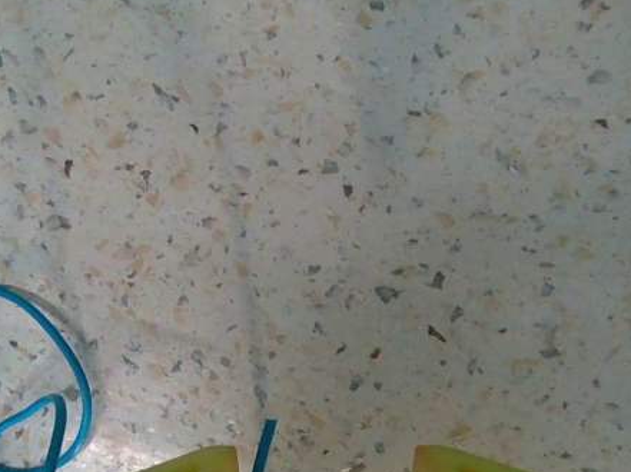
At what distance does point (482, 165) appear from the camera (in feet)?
0.342

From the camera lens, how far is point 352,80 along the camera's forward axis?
10.9cm

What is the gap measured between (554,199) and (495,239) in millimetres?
13

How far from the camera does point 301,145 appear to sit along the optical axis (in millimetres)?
110

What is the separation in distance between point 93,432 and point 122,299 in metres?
0.030

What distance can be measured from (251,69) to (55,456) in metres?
0.091

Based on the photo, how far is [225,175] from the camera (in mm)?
113

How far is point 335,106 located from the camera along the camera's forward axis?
0.358 feet

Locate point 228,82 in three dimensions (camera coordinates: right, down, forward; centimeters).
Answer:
(-1.7, -3.0, 11.3)

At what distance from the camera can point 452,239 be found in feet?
0.344

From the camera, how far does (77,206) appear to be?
4.66 inches

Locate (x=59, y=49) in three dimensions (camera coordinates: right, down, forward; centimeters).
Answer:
(-5.4, -3.9, 11.9)

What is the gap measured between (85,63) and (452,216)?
8.2 cm

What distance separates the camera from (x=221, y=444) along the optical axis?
112 mm

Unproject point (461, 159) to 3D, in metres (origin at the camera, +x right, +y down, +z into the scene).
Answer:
(0.027, -0.014, 0.105)

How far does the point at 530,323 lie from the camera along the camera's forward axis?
0.102 meters
